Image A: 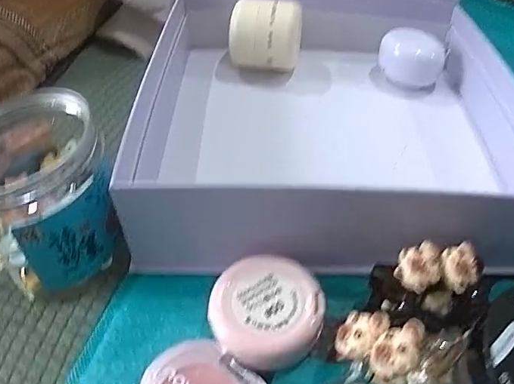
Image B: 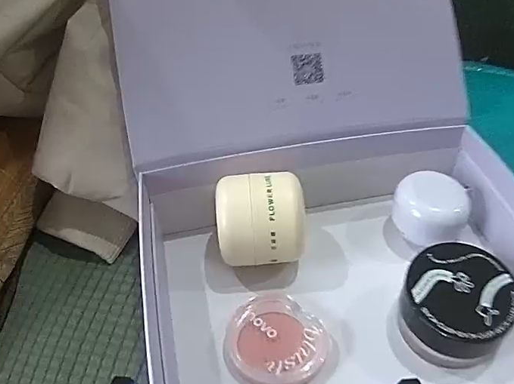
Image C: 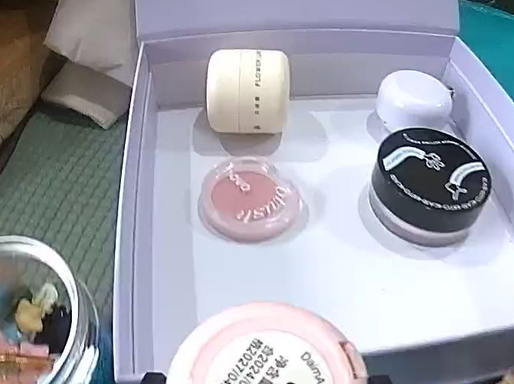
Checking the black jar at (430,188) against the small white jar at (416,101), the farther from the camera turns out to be the small white jar.
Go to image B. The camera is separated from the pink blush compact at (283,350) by 9.0 in.
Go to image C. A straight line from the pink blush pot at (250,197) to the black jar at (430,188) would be 3.7 in long.
